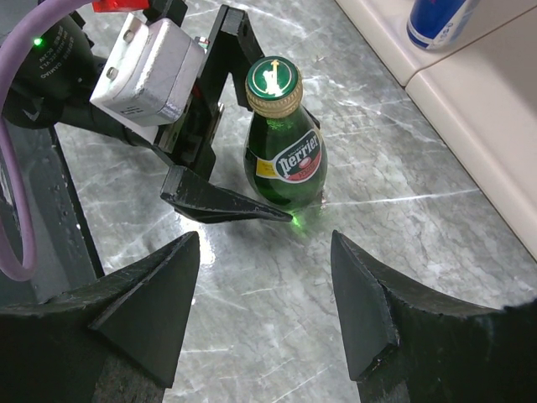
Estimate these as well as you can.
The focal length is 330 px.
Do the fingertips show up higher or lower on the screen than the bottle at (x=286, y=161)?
lower
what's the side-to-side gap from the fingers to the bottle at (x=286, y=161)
right by 12 mm
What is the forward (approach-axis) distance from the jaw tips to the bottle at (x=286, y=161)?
74 mm
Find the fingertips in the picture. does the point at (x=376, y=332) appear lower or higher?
lower
